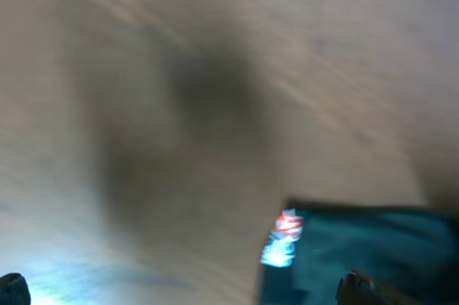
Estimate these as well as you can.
(1) What direction, left or right, puts the gripper in line with the black cloth @ (431,252)?
Solution: In the photo, the black cloth @ (431,252) is found to the right of the gripper.
(2) How far ahead along the tool axis is the black cloth @ (431,252) from the TCP?
Solution: For the fingertips to be even with the black cloth @ (431,252), the arm must advance 17.5 cm.
